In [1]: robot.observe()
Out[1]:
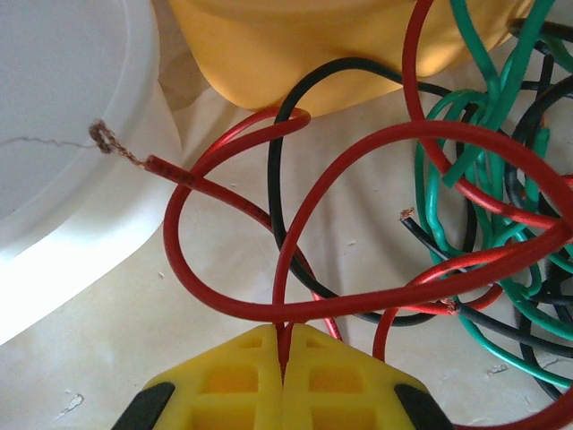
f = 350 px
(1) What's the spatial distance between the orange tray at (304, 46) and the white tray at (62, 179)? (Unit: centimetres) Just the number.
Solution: 7.3
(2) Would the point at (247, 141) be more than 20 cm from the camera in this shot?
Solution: no
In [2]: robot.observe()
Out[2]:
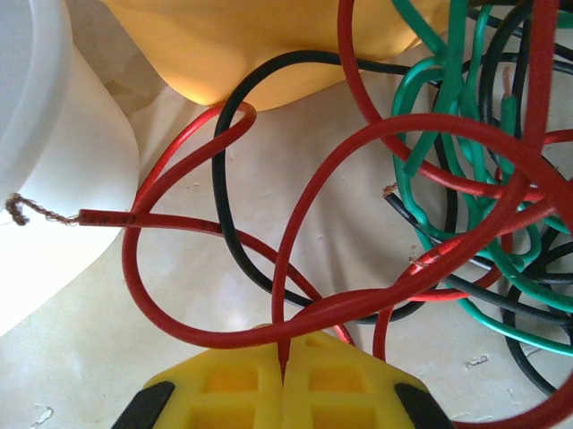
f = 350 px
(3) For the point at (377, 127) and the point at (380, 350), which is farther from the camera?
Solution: point at (380, 350)
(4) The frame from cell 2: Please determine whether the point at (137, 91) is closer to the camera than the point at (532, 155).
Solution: no
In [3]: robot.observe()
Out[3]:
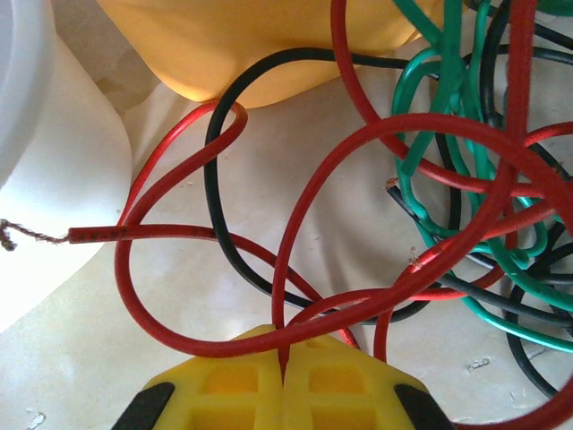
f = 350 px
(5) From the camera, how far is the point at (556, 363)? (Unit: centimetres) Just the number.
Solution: 10.2
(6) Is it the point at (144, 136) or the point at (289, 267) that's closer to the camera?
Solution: point at (289, 267)
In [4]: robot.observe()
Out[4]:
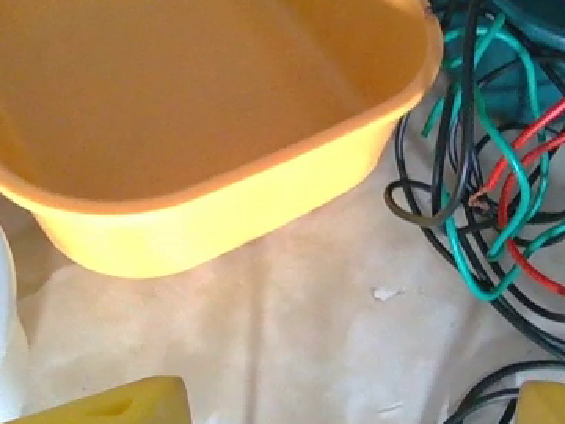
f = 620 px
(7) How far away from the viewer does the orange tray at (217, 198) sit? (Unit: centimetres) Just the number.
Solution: 17.6
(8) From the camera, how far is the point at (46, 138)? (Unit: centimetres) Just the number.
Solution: 25.6
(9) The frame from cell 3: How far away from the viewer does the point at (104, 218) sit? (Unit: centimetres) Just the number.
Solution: 10.9
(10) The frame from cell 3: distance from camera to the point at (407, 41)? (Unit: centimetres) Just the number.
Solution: 13.0
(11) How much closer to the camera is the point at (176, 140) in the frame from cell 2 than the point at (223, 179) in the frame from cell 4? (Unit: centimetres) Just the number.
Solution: 4.6
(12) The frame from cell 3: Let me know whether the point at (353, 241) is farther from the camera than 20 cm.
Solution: no
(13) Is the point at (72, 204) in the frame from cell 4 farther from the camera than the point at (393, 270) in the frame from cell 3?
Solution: yes
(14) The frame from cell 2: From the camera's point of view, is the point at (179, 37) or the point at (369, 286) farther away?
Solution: point at (369, 286)
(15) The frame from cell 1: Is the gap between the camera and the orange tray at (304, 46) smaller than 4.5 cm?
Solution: no
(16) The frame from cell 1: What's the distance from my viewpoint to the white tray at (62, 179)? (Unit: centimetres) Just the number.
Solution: 6.4
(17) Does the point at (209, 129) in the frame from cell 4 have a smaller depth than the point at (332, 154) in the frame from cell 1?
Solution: no
